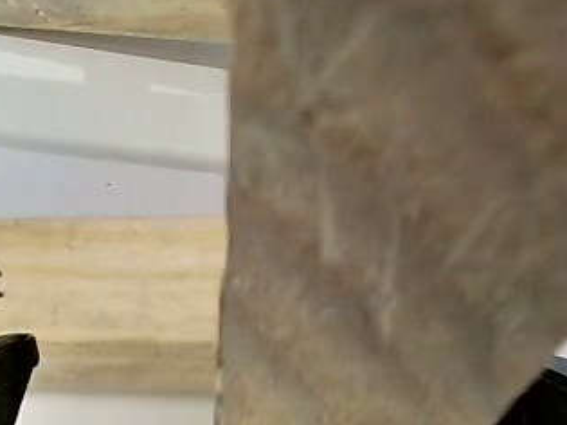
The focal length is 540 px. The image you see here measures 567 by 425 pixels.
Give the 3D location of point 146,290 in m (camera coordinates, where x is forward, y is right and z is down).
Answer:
(0.121, -0.031, 0.018)

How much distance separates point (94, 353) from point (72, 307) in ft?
0.039

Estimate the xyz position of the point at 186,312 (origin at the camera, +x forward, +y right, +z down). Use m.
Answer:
(0.117, -0.021, 0.022)

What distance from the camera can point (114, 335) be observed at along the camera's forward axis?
112mm

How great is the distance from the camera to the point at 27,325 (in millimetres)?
114

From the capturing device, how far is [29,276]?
0.405 feet

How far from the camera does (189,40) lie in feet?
0.811

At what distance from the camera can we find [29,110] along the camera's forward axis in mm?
223

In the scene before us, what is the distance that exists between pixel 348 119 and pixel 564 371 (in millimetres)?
47

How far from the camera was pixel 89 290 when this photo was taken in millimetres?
121

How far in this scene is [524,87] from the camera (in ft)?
0.149

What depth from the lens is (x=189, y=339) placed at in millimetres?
112

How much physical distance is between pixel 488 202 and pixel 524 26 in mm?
14

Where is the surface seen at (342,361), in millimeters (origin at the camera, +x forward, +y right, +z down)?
(61, 7, 17)

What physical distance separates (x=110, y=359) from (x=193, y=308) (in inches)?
0.82

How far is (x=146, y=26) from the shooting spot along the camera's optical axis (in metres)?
0.245
